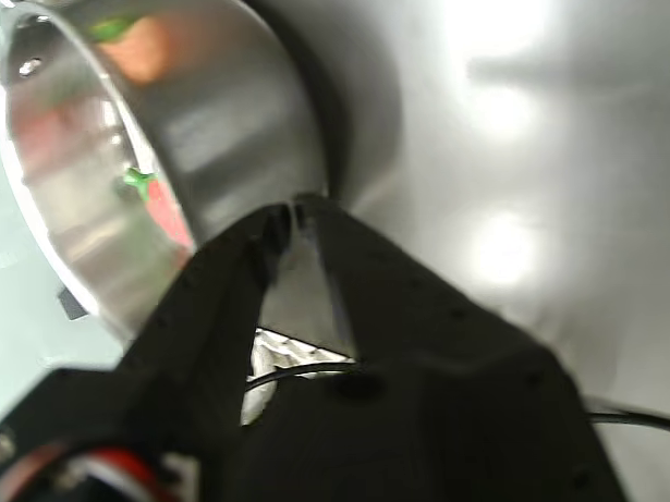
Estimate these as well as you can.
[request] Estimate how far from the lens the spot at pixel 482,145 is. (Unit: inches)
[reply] Around 7.1 in
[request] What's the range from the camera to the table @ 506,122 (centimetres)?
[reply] Around 16.7 cm
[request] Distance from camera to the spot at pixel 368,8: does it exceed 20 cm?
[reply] Nope
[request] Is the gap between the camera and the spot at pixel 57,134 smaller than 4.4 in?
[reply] Nope
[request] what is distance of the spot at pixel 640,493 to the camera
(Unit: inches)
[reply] Around 8.5 in
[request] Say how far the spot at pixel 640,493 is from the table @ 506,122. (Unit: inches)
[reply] Around 10.3 in
